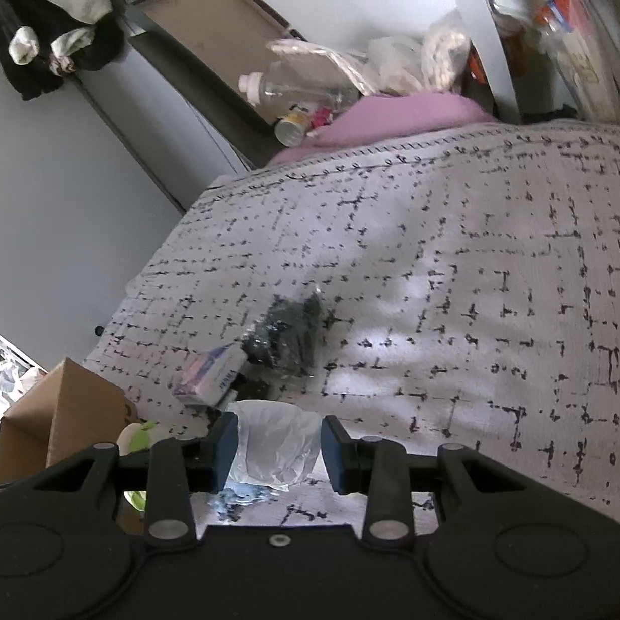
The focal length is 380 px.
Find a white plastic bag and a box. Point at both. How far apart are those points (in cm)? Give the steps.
White plastic bag: at (279, 437), depth ~ 13.7 cm
Box: at (72, 409), depth ~ 28.5 cm
Gap in the image plane ~ 18.1 cm
Depth gap = 28.5 - 13.7 = 14.8 cm
Total distance = sqrt(gap in the image plane**2 + depth gap**2) = sqrt(18.1**2 + 14.8**2) = 23.4 cm
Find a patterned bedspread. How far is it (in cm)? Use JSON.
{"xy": [491, 271], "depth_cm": 23.7}
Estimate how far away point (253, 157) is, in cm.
66.6
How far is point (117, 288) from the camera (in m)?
1.451
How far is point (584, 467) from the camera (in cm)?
13.4
